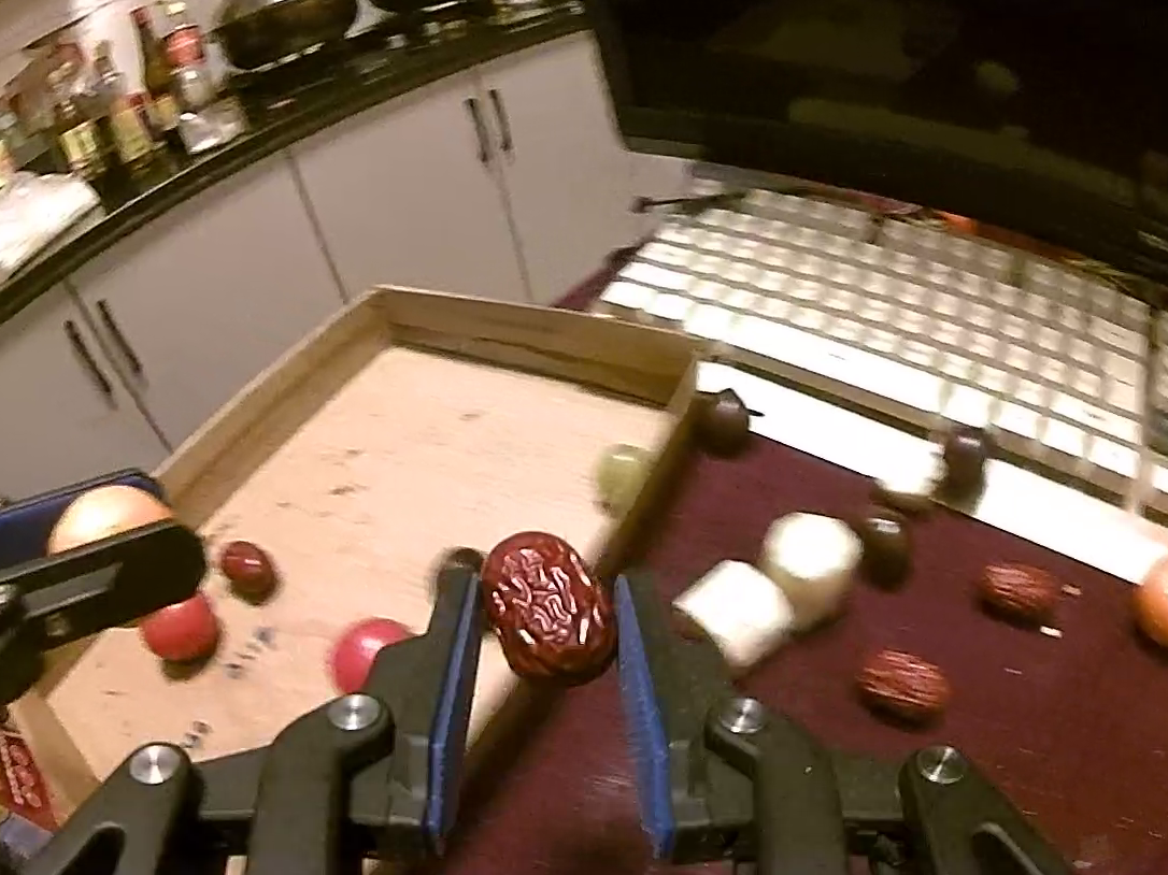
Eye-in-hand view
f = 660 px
Of the two, the white keyboard and the wrinkled red date, which is closest to the camera? The wrinkled red date
open gripper how much for the wrinkled red date? A rough figure will do. 0.02 m
Please report the distance between the lens and the dark red cloth. A rough figure will do. 0.15 m
Estimate the distance that separates the dark red cloth located at (1035, 771) and the white keyboard located at (981, 330). A rough figure will do. 0.20 m
